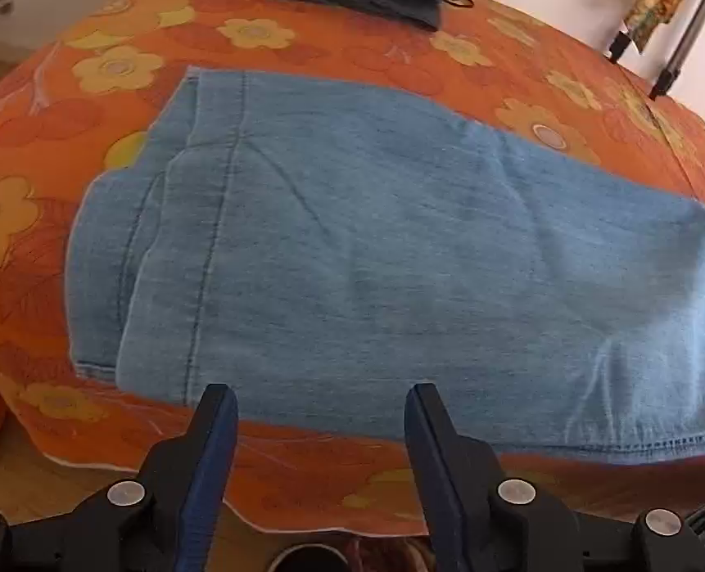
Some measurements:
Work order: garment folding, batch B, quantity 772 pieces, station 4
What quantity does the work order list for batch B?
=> The work order lists 772 pieces for batch B.
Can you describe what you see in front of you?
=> A light blue denim garment is laid out on a table covered with an orange flowered cloth. My two dark gripper fingers reach in from the bottom, and a dark item sits near the far edge of the table.
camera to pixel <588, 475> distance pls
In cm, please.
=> 23.8
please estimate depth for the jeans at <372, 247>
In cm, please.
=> 23.2
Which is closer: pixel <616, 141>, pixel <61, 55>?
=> pixel <61, 55>
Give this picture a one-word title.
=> Laundry
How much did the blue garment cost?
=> Can't tell from the photo.
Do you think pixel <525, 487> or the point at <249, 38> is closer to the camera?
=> pixel <525, 487>
